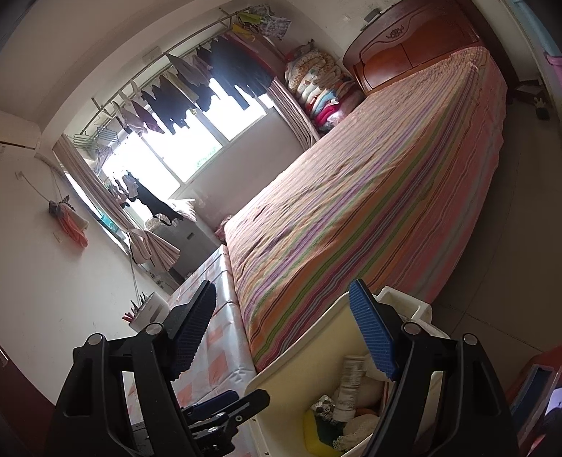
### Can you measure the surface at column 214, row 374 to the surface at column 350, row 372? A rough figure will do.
Approximately 8 inches

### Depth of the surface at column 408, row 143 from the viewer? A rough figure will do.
Approximately 17 inches

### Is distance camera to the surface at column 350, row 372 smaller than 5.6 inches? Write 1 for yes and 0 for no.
0

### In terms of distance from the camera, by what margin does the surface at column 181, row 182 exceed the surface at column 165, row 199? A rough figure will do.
Approximately 21 inches

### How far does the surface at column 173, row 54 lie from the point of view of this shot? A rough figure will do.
Approximately 67 inches

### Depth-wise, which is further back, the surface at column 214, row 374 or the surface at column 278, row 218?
The surface at column 278, row 218

